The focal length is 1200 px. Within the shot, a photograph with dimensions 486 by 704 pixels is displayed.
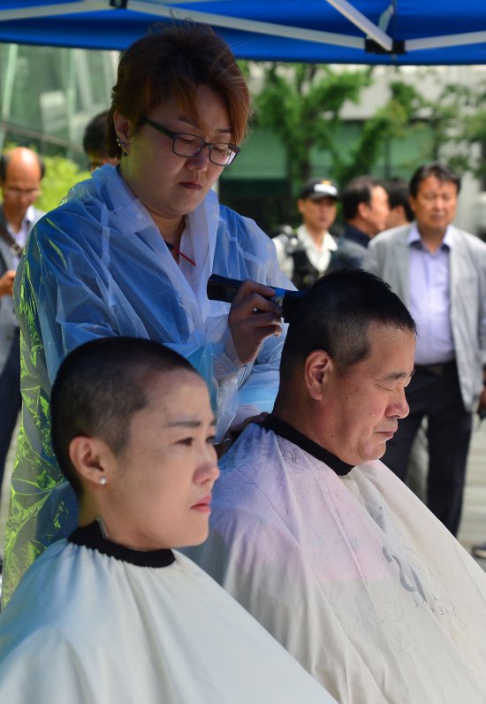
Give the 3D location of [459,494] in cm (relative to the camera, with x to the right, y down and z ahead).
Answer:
(109, 71, 600)

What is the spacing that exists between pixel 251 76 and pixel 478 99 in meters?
4.88

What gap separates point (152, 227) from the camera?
9.09 feet

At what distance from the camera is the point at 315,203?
745 centimetres

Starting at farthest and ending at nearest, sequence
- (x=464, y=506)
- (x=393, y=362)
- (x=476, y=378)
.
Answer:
(x=464, y=506) → (x=476, y=378) → (x=393, y=362)

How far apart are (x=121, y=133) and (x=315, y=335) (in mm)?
709

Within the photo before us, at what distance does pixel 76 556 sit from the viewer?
1972 millimetres

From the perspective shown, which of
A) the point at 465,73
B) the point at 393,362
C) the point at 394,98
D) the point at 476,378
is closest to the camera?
the point at 393,362

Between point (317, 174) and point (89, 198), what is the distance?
90.6 feet

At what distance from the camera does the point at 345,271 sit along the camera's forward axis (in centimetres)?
268

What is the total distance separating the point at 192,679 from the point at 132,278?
110cm

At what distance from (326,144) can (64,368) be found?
24.8 metres

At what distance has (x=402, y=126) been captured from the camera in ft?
86.5

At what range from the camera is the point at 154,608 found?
1930 millimetres

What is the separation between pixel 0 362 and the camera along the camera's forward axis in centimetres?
581

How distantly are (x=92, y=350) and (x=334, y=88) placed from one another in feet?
78.3

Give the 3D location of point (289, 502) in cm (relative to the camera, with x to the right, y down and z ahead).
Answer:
(10, 32, 251)

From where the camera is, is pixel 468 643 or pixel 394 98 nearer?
pixel 468 643

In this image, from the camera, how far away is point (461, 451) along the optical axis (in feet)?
19.7

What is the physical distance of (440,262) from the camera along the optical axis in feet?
20.0

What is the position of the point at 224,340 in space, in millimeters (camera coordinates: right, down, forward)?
(-41, -27, 2744)

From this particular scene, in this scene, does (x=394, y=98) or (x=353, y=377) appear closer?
(x=353, y=377)

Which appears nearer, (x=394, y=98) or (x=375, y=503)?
(x=375, y=503)
